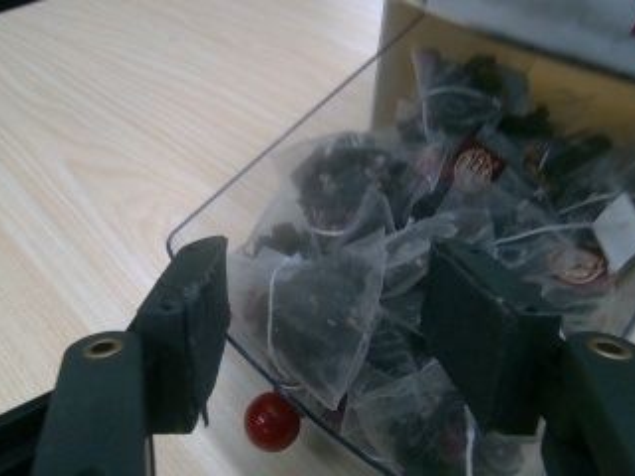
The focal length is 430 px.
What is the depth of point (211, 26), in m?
0.397
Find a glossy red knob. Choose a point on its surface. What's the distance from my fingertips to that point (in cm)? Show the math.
Where the fingertips would meet: at (321, 262), depth: about 11.2 cm
Glossy red knob: at (272, 421), depth: about 12.8 cm
Forward = object depth - fingertip depth = 12.8 - 11.2 = 1.6 cm
Right of the fingertips: about -1.3 cm
Down from the fingertips: about 4.8 cm
Distance = sqrt(forward^2 + right^2 + down^2) = sqrt(1.6^2 + (-1.3)^2 + 4.8^2) = 5.2 cm
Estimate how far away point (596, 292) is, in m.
0.144
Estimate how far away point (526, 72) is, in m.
0.164
